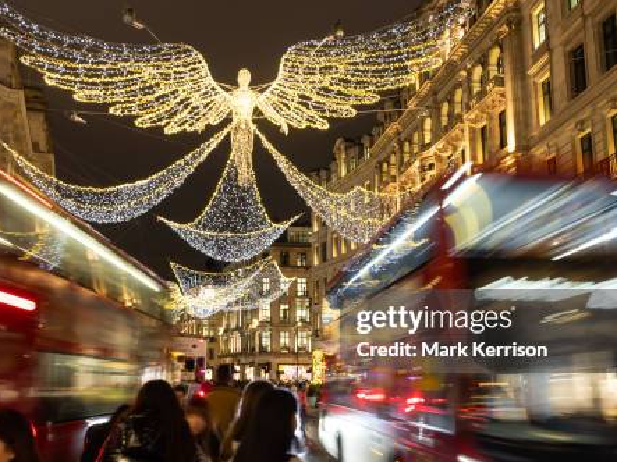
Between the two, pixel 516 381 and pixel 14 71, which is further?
pixel 14 71

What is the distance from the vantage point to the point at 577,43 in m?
26.8

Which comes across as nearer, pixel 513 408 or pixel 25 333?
pixel 513 408

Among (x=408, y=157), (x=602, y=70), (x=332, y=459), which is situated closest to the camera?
(x=332, y=459)

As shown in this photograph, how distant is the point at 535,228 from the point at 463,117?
1168 inches

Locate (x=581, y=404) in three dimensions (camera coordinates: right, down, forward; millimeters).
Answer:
(2149, 1370, 5877)

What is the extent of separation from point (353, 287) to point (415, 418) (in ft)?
16.8

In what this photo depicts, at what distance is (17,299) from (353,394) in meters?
6.21

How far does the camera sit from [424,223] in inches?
322

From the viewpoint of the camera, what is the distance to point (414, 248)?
27.8 feet

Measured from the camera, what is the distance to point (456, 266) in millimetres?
6977

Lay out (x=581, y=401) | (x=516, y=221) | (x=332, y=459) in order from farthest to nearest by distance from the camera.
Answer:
1. (x=332, y=459)
2. (x=516, y=221)
3. (x=581, y=401)

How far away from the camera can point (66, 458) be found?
1009 cm

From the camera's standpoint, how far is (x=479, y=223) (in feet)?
23.4

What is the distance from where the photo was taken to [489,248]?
6.90m

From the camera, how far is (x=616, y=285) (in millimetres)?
6653

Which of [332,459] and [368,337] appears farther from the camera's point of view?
[332,459]

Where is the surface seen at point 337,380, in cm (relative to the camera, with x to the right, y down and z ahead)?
(58, 300, 1461)

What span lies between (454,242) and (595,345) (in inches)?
62.7

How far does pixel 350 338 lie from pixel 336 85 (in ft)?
17.2

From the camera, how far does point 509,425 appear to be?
6039mm

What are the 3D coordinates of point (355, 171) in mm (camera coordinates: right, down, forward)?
(3626, -4563, 56498)

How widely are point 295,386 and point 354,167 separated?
18371 mm
